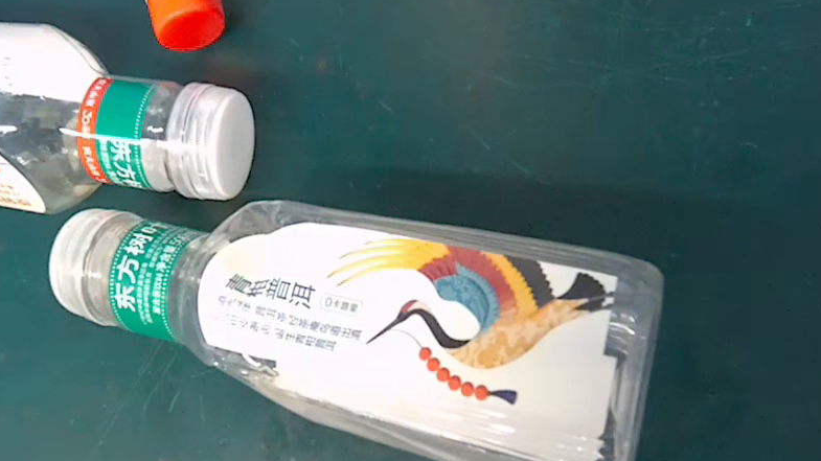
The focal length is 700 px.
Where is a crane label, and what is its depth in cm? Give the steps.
Position in the image: (396, 342)
Edge pixels: (199, 285), (614, 378)
Span in pixels = sqrt((614 - 199)^2 + (378 - 285)^2) = 425 px
Actual span: about 11.8 cm
Distance = focal length * actual span / span in pixels = 700 * 11.8 / 425 = 19.4 cm
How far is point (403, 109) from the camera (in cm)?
27.0
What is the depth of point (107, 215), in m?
0.262
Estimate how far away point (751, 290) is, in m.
0.216
